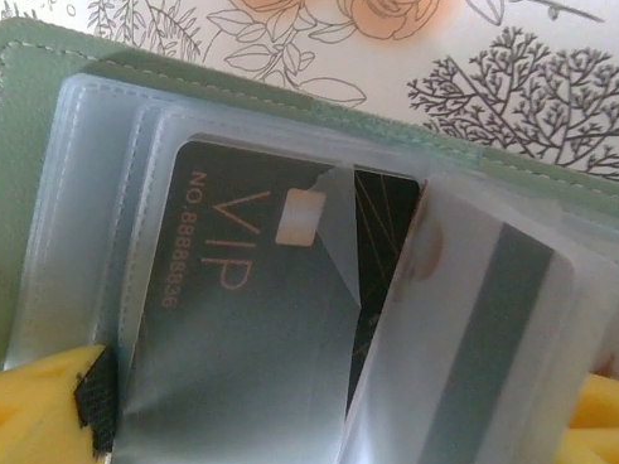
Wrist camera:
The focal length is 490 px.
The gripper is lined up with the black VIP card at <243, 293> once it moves 0.5cm left and 2.3cm up.
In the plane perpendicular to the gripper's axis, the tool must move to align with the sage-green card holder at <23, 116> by 3.8cm left and 4.9cm up.
